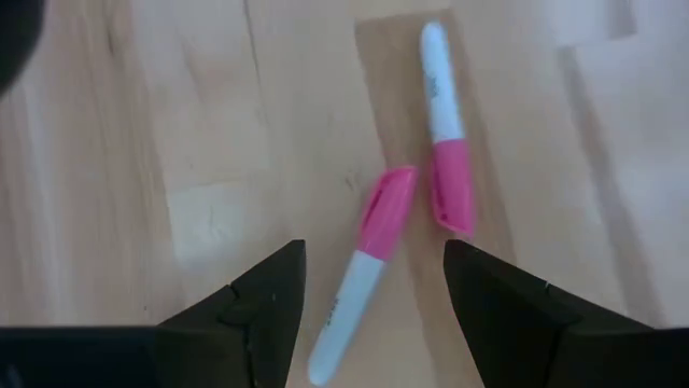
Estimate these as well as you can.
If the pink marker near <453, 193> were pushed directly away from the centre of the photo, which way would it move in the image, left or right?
right
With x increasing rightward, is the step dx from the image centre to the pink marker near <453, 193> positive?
yes
